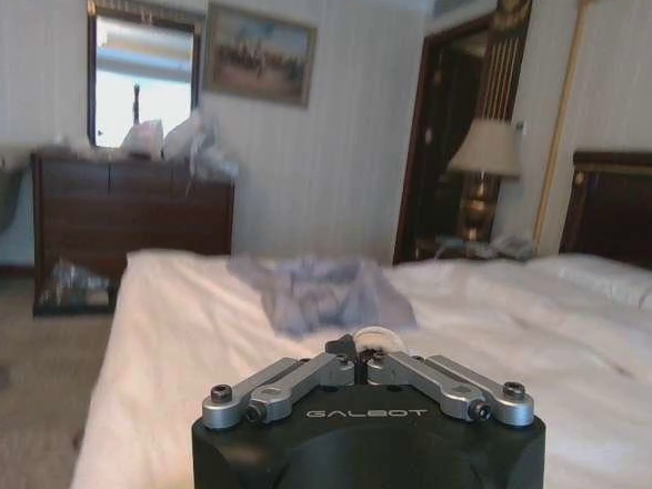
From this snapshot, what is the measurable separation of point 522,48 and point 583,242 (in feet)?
4.110

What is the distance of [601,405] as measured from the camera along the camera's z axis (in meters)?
0.793

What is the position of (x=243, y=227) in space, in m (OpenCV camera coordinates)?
(-0.624, -0.129, 3.348)

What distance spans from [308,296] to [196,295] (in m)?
0.298

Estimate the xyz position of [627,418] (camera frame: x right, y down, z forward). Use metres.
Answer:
(0.531, 0.307, 0.760)

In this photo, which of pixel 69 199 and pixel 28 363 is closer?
pixel 28 363

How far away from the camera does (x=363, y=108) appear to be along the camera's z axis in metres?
3.517

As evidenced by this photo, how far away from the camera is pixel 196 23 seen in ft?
9.555

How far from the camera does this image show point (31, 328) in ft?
7.135

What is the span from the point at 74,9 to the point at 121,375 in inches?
110.72

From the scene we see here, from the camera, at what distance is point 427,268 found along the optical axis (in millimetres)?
1774

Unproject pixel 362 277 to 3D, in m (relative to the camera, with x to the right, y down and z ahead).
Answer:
(0.101, 0.091, 1.205)

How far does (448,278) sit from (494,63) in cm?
183.7

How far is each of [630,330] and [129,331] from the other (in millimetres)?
1165

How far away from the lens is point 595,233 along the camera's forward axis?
211.0 centimetres

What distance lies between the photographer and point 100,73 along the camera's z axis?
108.91 inches

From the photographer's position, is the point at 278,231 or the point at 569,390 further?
the point at 278,231

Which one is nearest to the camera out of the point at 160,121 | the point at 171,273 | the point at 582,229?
the point at 171,273

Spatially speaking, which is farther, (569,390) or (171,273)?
(171,273)

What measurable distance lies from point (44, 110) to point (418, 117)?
2661 millimetres

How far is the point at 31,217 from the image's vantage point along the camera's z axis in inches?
110.78

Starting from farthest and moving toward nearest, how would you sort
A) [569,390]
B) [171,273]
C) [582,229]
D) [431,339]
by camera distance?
[582,229] > [171,273] > [431,339] > [569,390]

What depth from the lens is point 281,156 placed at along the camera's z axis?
3.348 meters
